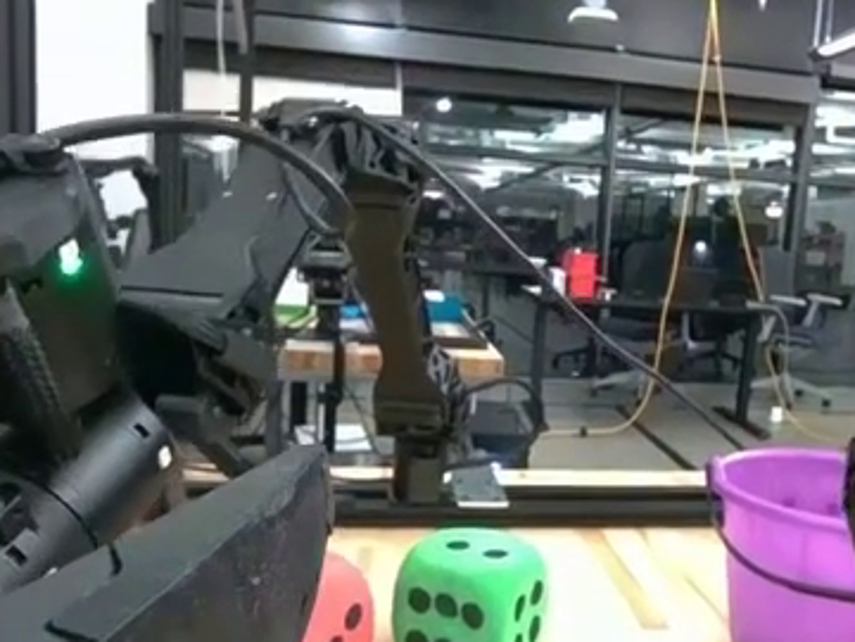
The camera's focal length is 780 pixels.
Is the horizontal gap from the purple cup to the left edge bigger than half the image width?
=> yes
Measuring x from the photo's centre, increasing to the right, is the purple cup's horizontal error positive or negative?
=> positive
